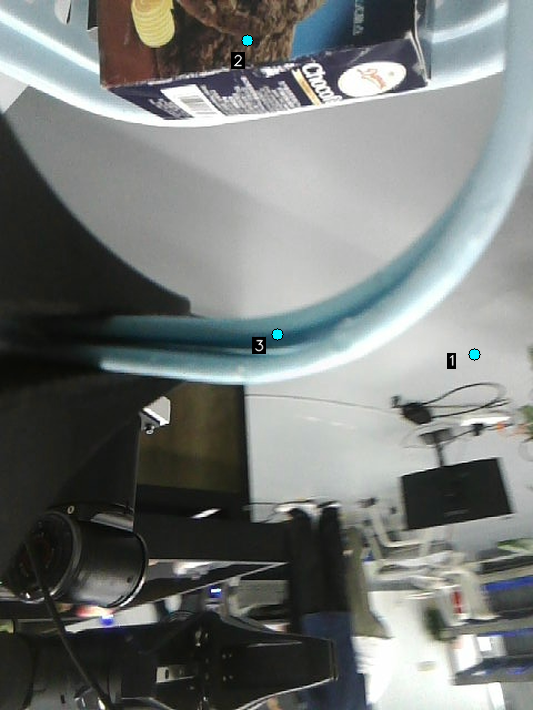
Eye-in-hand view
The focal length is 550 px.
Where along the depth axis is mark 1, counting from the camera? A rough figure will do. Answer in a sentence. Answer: In this image, the depth of mark 1 is roughly 2.1 m.
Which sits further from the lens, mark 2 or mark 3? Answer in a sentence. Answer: Of the two, mark 3 and mark 2, the farther is mark 2.
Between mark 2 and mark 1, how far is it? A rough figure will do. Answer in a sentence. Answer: The 3D distance between mark 1 and mark 2 comes to 2.1 m.
